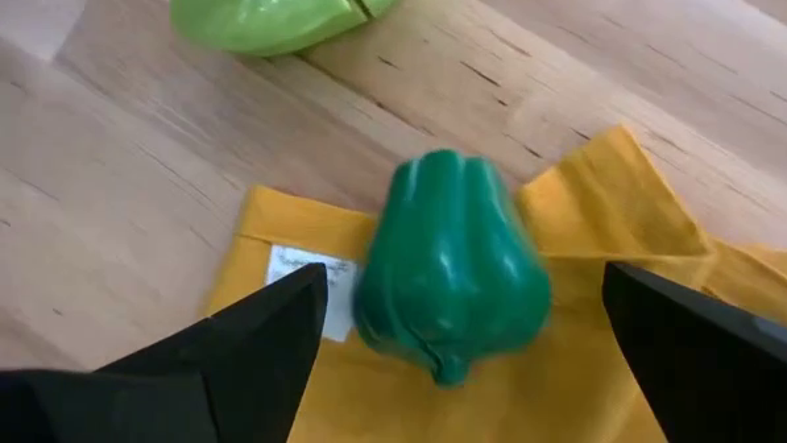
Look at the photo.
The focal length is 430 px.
> Sideways and up-down adjustment to point the claw at the dark green pepper located at (451, 268)? No need to be exact. Write numbers in words.
one centimetre left; one centimetre up
> Quick one: depth of the dark green pepper located at (451, 268)? No need to be exact. Write numbers in words.
ten centimetres
